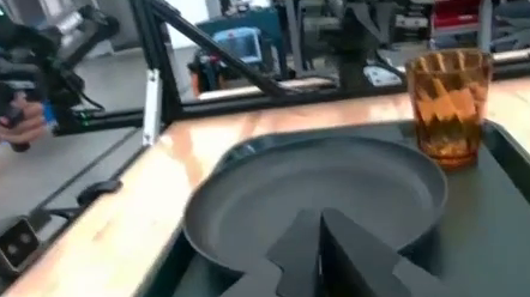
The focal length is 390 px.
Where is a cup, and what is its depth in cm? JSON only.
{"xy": [451, 72], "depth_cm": 38.4}
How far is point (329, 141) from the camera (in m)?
0.452
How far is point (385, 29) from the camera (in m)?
0.512
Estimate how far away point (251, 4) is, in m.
2.735
